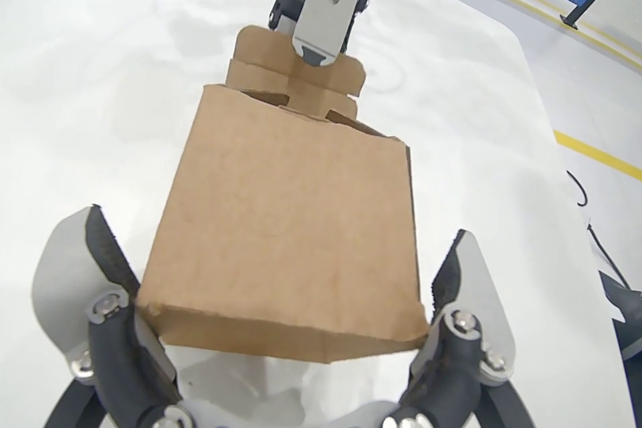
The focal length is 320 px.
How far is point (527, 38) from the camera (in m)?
2.02
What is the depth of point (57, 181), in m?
0.16
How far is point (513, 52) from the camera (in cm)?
43.7
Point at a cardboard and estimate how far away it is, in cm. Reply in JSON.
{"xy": [282, 249], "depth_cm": 9.2}
